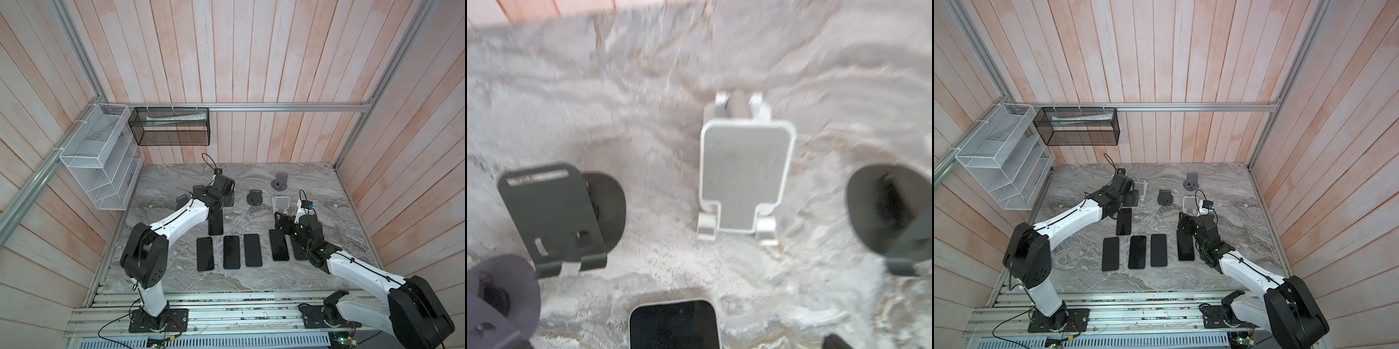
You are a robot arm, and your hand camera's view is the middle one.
The white phone stand near (741, 179) measures 2.7 inches across.
A string stretched from the white phone stand near (741, 179) to the dark grey phone stand near (558, 213) would measure 5.5 inches.
Width-wise, the dark grey phone stand near (558, 213) comes in at 3.7 inches.
